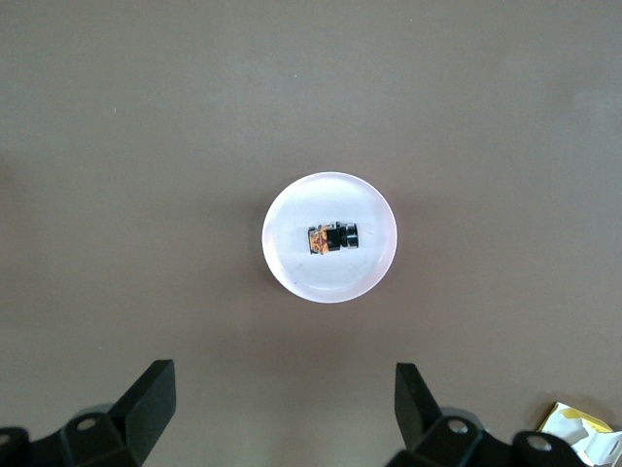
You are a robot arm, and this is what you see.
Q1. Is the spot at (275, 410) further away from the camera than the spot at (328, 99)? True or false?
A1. True.

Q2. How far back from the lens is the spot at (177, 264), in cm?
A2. 53.8

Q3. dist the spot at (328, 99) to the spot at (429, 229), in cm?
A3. 22.5

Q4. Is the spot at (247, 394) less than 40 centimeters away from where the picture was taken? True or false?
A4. False.

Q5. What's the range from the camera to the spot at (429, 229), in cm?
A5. 53.2

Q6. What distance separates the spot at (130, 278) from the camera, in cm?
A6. 54.2

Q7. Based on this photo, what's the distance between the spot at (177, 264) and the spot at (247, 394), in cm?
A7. 23.4

